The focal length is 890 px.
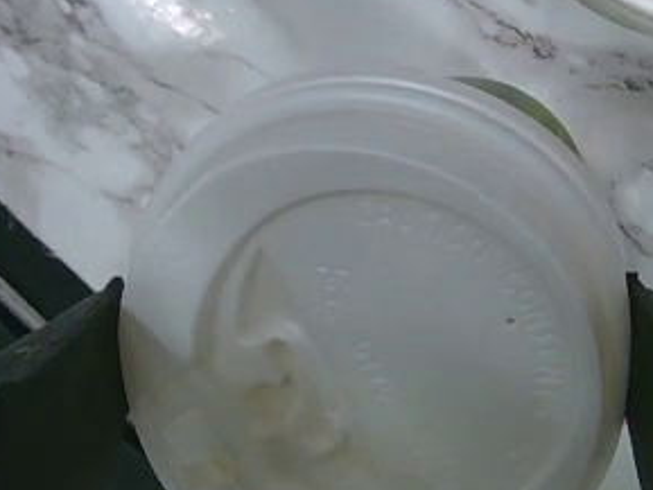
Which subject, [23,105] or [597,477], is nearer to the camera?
[597,477]

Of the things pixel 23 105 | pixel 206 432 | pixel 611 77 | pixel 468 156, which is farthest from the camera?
pixel 23 105

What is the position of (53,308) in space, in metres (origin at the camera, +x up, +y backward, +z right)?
(-0.023, -0.345, -0.102)

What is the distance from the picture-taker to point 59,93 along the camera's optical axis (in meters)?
0.319

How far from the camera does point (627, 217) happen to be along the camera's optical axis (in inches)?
10.90

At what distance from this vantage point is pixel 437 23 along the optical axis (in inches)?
10.96

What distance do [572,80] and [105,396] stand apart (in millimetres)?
192

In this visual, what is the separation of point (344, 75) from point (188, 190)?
0.094 feet

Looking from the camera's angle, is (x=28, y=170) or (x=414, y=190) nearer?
(x=414, y=190)

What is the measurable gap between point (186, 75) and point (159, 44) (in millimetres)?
14

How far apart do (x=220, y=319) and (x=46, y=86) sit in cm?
20.9

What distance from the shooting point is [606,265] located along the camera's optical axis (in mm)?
129

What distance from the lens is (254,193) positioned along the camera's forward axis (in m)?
0.130

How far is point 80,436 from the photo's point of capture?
0.404 feet

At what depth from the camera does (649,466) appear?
124 millimetres

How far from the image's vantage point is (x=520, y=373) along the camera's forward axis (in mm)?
131

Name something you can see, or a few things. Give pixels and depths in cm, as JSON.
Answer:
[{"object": "takeout coffee", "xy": [373, 326], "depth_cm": 13.5}]

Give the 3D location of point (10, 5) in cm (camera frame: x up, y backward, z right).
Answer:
(8.4, -31.6, -11.0)
